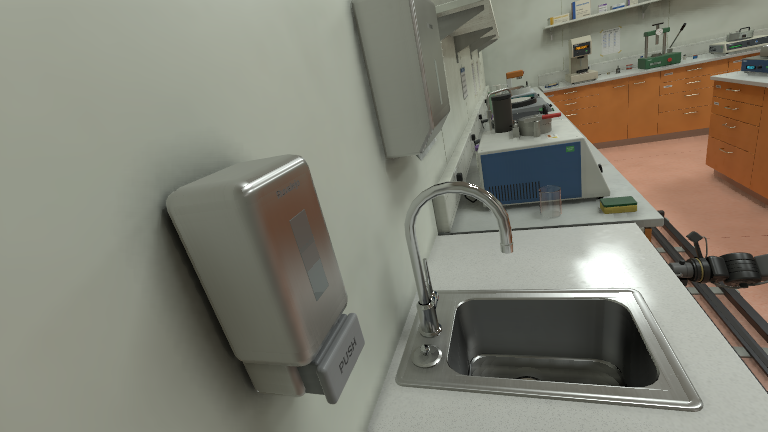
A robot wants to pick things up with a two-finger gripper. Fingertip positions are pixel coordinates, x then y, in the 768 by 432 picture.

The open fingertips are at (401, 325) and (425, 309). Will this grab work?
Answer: No

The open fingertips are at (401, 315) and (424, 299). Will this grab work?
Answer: No

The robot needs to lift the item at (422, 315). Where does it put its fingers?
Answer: [[411, 320], [444, 313]]

